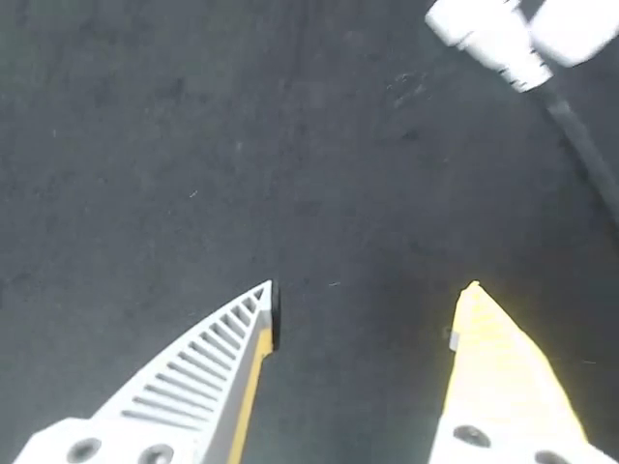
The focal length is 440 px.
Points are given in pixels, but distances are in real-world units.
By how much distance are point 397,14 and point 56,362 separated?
0.736 feet

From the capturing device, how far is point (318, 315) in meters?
0.19

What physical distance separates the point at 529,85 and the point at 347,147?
0.09 metres

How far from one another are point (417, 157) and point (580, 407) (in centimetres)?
12.6

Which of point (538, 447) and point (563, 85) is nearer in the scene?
point (538, 447)

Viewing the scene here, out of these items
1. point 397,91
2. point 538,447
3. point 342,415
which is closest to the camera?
point 538,447

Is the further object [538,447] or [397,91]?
[397,91]

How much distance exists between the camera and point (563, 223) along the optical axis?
0.640 ft

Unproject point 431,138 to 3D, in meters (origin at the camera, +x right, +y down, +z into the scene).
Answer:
(0.061, -0.040, 0.203)

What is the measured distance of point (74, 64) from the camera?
217mm

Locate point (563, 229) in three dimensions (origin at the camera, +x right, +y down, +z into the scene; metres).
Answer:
(0.116, 0.001, 0.195)

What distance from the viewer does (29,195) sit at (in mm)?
207

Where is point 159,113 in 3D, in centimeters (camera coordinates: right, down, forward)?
(-6.7, -5.4, 21.1)

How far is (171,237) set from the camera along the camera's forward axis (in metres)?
0.20

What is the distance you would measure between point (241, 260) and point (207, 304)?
0.02m

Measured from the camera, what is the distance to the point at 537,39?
204 mm

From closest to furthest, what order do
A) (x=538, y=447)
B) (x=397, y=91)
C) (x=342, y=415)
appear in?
(x=538, y=447)
(x=342, y=415)
(x=397, y=91)

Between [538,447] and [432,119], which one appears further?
[432,119]

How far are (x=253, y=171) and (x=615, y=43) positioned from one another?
7.17 inches

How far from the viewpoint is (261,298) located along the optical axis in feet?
0.39

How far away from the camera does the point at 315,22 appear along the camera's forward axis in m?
0.21

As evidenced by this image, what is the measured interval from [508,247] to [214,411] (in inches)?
6.18

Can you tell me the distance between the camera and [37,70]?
0.712 feet
